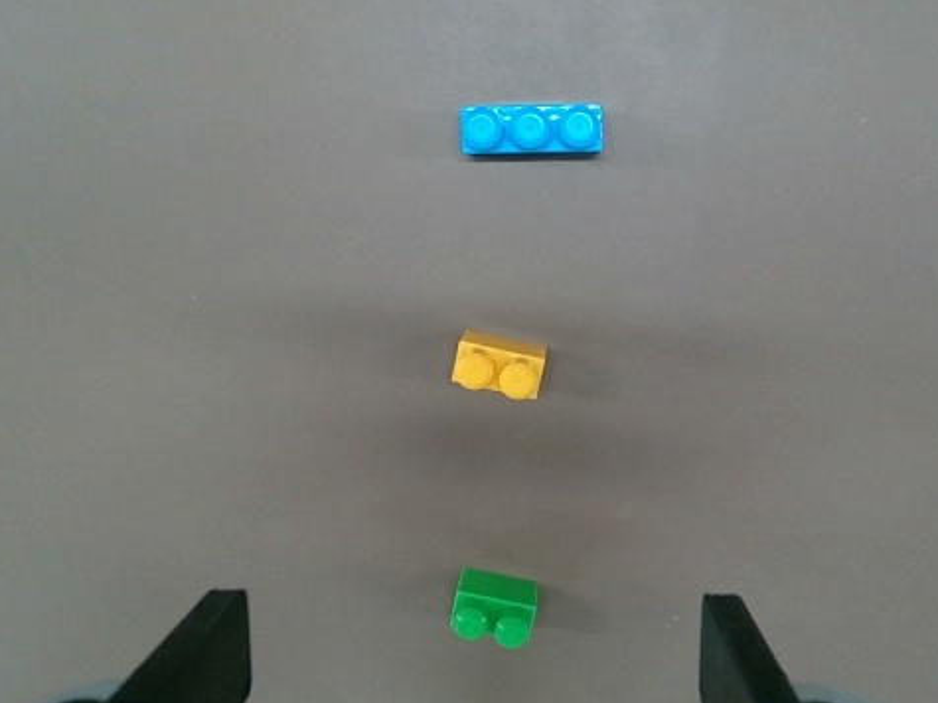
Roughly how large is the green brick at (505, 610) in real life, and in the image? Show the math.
Physical size: about 6.3 cm
Endpoints: (454, 600), (535, 617)
Size in the image = sqrt((535 - 454)^2 + (617 - 600)^2) = 83 px
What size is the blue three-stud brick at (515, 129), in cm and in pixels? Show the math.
Physical size: about 9.1 cm
Endpoints: (463, 129), (603, 129)
Size in the image = 603 - 463 = 140 px
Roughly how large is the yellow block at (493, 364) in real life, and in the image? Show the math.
Physical size: about 6.1 cm
Endpoints: (457, 357), (542, 374)
Size in the image = sqrt((542 - 457)^2 + (374 - 357)^2) = 87 px
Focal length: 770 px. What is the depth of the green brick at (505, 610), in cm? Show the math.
Depth = focal length * physical size / size in the image = 770 * 6.3 / 83 = 58.4 cm
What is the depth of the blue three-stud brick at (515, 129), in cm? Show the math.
Depth = focal length * physical size / size in the image = 770 * 9.1 / 140 = 50.0 cm
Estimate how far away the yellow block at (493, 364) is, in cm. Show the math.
Depth = focal length * physical size / size in the image = 770 * 6.1 / 87 = 54.0 cm
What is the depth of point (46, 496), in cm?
61.6
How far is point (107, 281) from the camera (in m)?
0.577
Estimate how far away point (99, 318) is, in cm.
58.4
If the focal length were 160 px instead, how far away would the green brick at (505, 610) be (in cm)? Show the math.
Depth = focal length * physical size / size in the image = 160 * 6.3 / 83 = 12.1 cm
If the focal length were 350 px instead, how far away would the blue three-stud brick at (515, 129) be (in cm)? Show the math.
Depth = focal length * physical size / size in the image = 350 * 9.1 / 140 = 22.8 cm
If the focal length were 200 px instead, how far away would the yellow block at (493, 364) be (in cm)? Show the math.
Depth = focal length * physical size / size in the image = 200 * 6.1 / 87 = 14.0 cm
